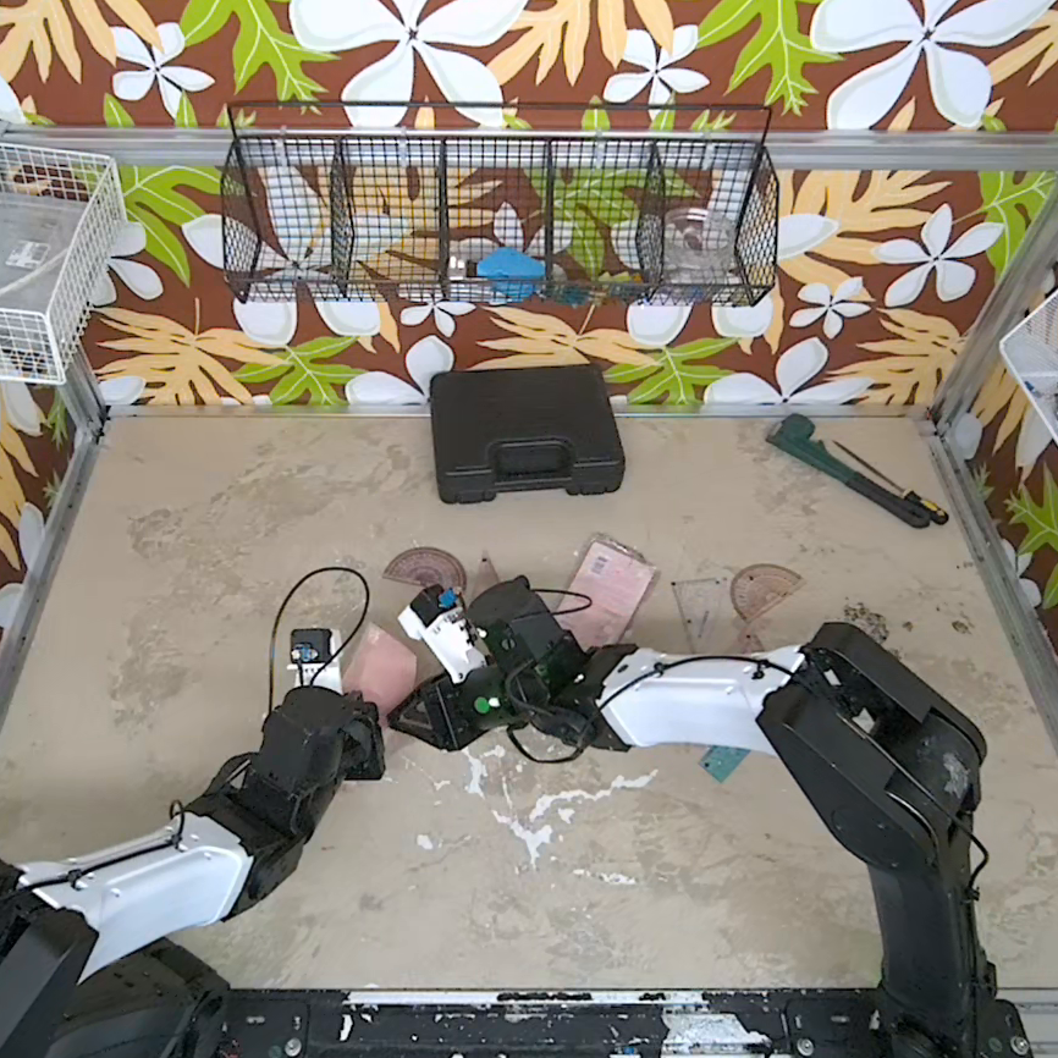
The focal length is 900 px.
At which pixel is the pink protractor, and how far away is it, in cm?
(755, 588), 105.3 cm
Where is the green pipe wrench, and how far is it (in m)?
(793, 433), 1.195 m
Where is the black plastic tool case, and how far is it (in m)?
(494, 428), 1.171 m
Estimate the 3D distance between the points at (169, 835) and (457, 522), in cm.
57.9
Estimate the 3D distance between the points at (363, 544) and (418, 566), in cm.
7.8
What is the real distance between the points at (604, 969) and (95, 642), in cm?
63.8
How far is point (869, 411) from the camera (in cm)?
127.4
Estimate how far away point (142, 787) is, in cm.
90.3
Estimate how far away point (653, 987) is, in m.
0.791
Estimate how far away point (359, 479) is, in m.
1.159
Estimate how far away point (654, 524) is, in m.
1.110
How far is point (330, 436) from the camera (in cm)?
121.3
